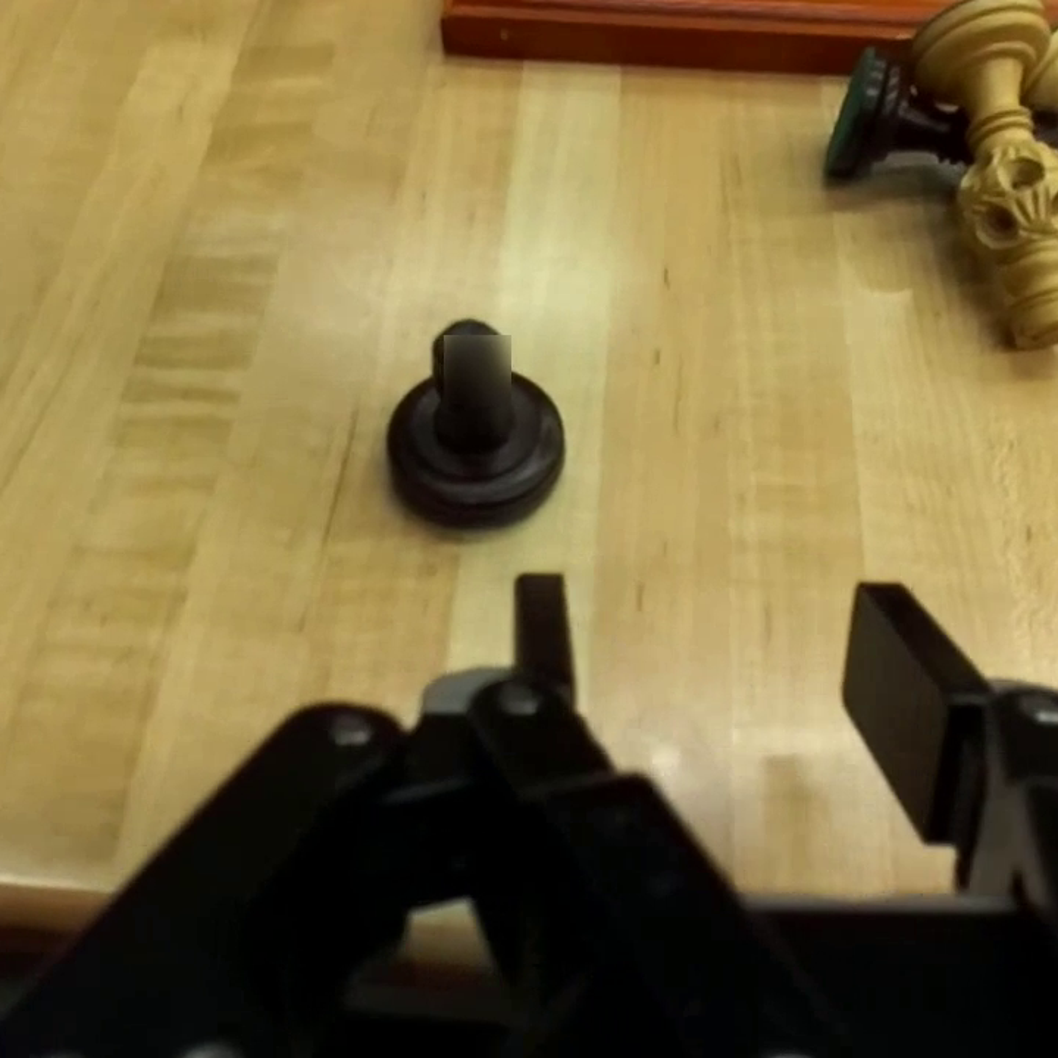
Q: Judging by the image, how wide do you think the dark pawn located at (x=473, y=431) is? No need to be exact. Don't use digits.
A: Three centimetres
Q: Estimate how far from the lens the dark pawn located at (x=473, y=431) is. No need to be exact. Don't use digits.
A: Twenty-one centimetres
